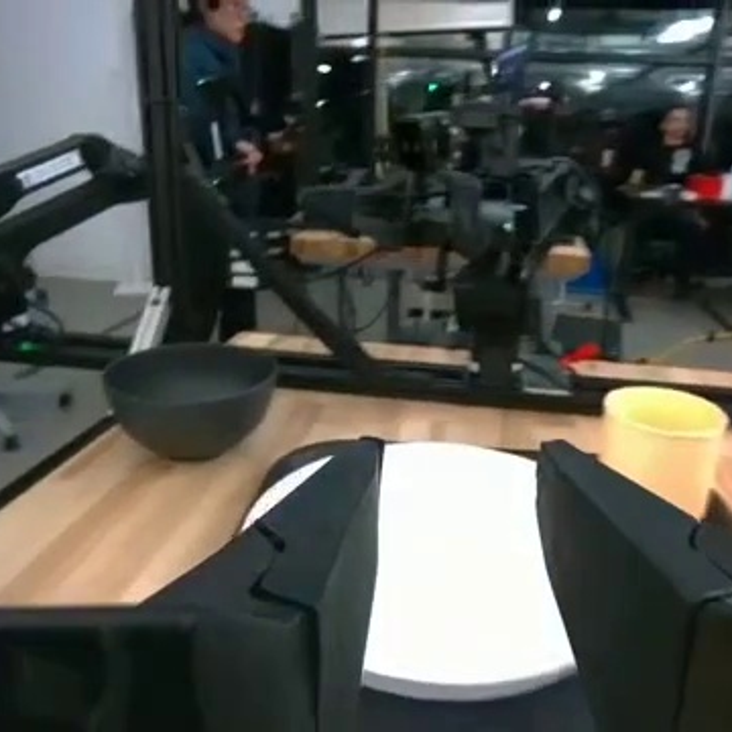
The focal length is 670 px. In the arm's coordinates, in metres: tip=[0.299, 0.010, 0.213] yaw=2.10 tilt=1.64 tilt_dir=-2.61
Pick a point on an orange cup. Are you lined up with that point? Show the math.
Orange cup: at (663, 440)
Spot straight below the gripper: below the picture
Gap right in the picture ≈ 0.176 m
Gap up in the picture ≈ 0.344 m
Picture right, in the arm's axes = (cos(yaw), sin(yaw)) = (cos(2.10), sin(2.10)) = (-0.505, 0.863)
Picture up, in the arm's axes = (-sin(yaw), cos(yaw)) = (-0.863, -0.505)
Move = gap right × picture right + gap up × picture up = 0.176 × (-0.505, 0.863) + 0.344 × (-0.863, -0.505) = (-0.386, -0.022) m
Goal = tip + move = (0.299, 0.010) + (-0.386, -0.022) = (-0.087, -0.012) m
Distance to move = √((-0.386)² + (-0.022)²) = 0.387 m
Lined up (within 0.02 m)? 0.387 ≥ 0.02, so no
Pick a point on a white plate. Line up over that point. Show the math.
White plate: at (454, 560)
Spot straight below the gripper: below the picture
Gap right in the picture ≈ 0.023 m
Gap up in the picture ≈ 0.297 m
Picture right, in the arm's axes = (cos(yaw), sin(yaw)) = (cos(2.10), sin(2.10)) = (-0.505, 0.863)
Picture up, in the arm's axes = (-sin(yaw), cos(yaw)) = (-0.863, -0.505)
Move = gap right × picture right + gap up × picture up = 0.023 × (-0.505, 0.863) + 0.297 × (-0.863, -0.505) = (-0.268, -0.130) m
Goal = tip + move = (0.299, 0.010) + (-0.268, -0.130) = (0.031, -0.120) m
Distance to move = √((-0.268)² + (-0.130)²) = 0.298 m
Already lined up (within 0.02 m)? 0.298 ≥ 0.02, so no
